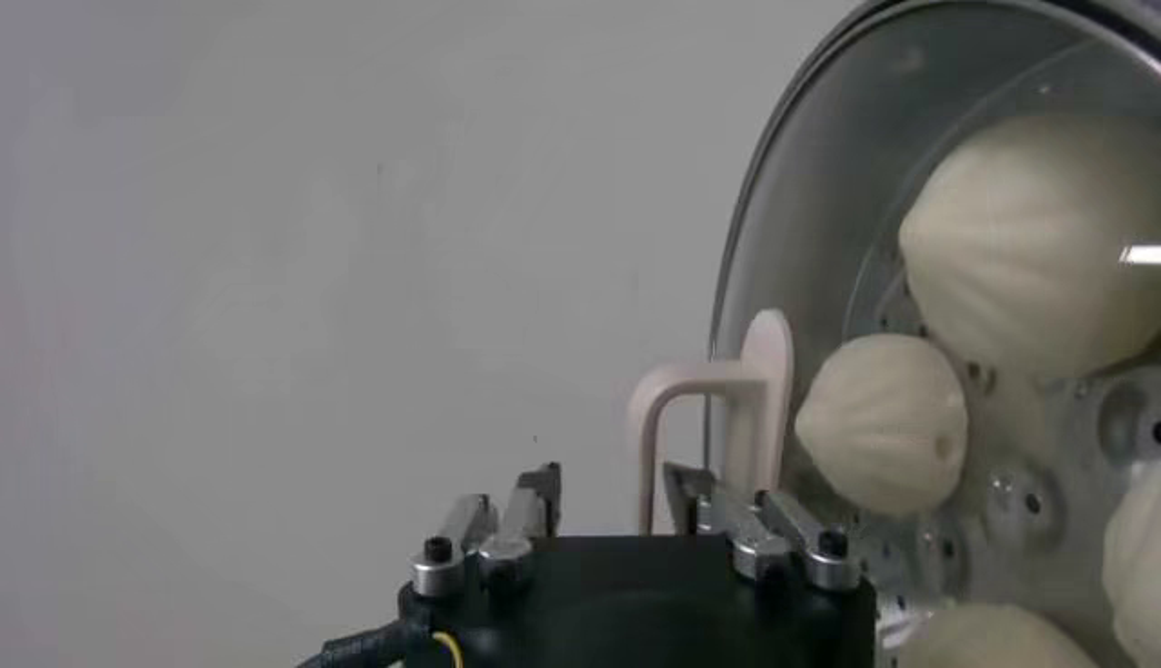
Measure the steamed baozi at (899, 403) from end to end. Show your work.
Real size: about 7.4 cm
Opposite edges: (850, 502), (930, 343)
Apparent size = sqrt((930 - 850)^2 + (502 - 343)^2) = 178 px
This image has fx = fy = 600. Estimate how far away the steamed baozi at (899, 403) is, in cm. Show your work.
Depth = focal length * real size / apparent size = 600 * 7.4 / 178 = 24.9 cm
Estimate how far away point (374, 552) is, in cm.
54.2
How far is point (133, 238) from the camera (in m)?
0.49
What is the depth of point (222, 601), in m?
0.54
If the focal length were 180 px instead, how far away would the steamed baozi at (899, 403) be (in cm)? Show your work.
Depth = focal length * real size / apparent size = 180 * 7.4 / 178 = 7.5 cm
